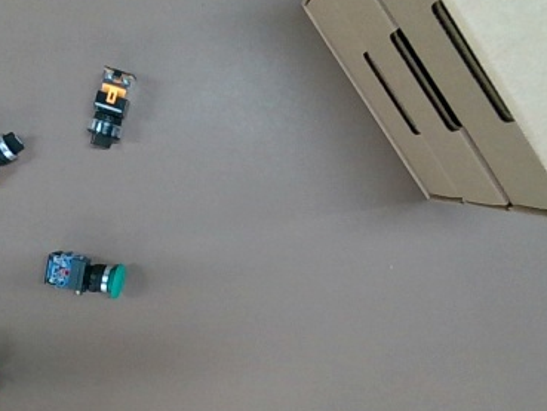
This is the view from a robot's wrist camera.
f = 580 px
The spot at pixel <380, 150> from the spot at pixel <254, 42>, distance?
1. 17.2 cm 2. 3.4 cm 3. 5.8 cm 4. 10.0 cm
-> 1
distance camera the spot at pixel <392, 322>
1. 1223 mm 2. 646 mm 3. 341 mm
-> 2
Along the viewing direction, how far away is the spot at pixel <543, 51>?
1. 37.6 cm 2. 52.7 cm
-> 1
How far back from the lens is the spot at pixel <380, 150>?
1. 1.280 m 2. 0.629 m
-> 2
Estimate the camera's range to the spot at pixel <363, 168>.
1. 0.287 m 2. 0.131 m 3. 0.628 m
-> 3
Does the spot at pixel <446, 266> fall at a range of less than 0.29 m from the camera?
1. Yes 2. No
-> 2
